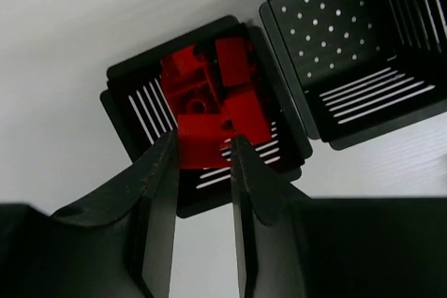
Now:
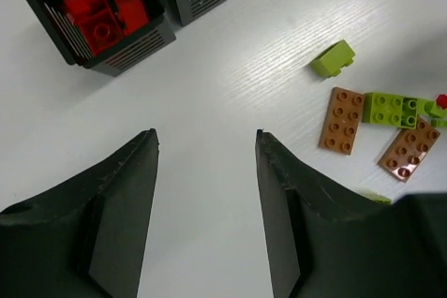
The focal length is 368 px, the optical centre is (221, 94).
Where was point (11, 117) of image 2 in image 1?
[76, 161]
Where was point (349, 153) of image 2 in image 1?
out of view
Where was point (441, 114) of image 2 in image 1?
out of view
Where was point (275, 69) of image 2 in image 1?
[409, 170]
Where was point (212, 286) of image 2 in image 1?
out of view
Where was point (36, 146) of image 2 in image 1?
hidden
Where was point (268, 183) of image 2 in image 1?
on the gripper
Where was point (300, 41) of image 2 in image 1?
out of view
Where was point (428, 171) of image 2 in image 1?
out of view
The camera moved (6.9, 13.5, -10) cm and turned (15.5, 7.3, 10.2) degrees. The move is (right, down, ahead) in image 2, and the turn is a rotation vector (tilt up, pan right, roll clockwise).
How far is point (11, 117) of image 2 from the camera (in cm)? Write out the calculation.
Match in image 1: (76, 161)
Lens distortion: small
Without the rotation = (76, 161) rotated by (-15.5, -7.3, -10.2) degrees = (26, 315)
Disparity in y = 315 - 117 = 198 px
Pixels from centre = 315 - 94 = 221 px
Depth = (focal length · move down - pixels from centre · move ahead) / disparity = (368 · 13.5 - 221 · (-10)) / 198 = (4968 - (-2210)) / 198 = 7178 / 198 = 36.3 cm
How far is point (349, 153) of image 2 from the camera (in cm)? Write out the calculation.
Match in image 1: out of view, so can't triangulate
Depth by eye ≈ 36.7 cm
